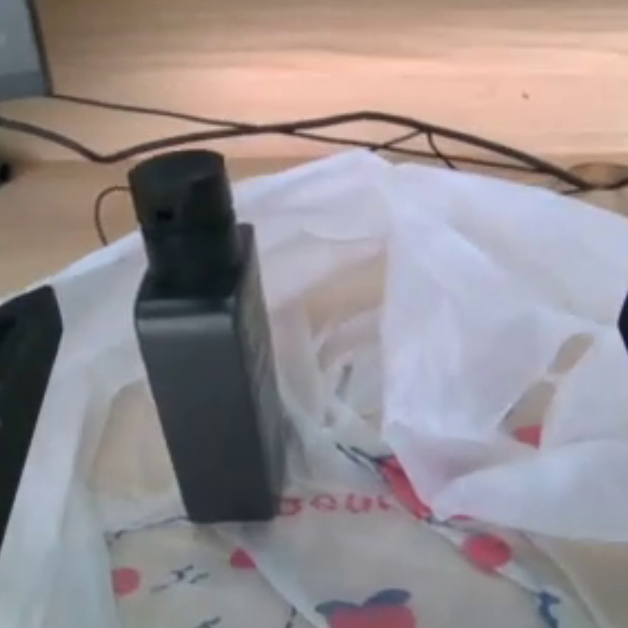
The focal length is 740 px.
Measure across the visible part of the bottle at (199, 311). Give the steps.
Physical size: about 13.9 cm
Edge pixels: (173, 151), (233, 519)
Apparent size = sqrt((233 - 173)^2 + (519 - 151)^2) = 373 px
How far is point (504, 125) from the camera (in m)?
0.54
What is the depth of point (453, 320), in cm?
29.6
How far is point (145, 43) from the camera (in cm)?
56.9
